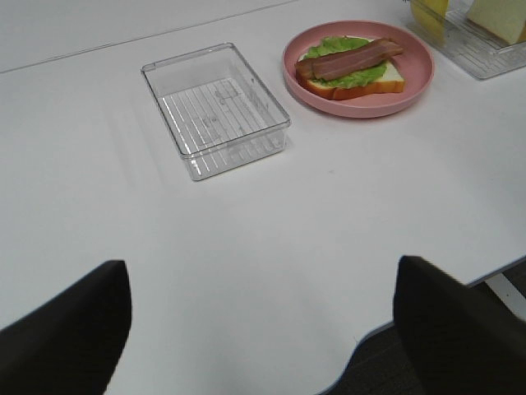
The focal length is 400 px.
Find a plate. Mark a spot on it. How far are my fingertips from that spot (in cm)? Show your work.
Where the fingertips would meet: at (261, 286), depth ≈ 12.1 cm
Plate: at (415, 65), depth ≈ 58.2 cm
Ahead = object depth - fingertip depth = 58.2 - 12.1 = 46.1 cm
Right of the fingertips ≈ 21.9 cm
Down from the fingertips ≈ -19.4 cm
Distance = sqrt(ahead^2 + right^2 + down^2) = sqrt(46.1^2 + 21.9^2 + (-19.4)^2) = 54.6 cm
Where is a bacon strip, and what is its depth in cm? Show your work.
Pixel: (331, 66)
Opposite edges: (300, 74), (400, 46)
Apparent span = sqrt((400 - 300)^2 + (74 - 46)^2) = 104 px
True span ≈ 14.9 cm
Distance from the camera = focal length * true span / apparent span = 400 * 14.9 / 104 = 57.3 cm
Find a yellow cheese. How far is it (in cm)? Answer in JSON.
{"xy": [503, 16], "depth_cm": 62.1}
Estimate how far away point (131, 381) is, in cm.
33.5
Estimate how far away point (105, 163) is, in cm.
49.7
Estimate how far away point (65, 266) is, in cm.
40.6
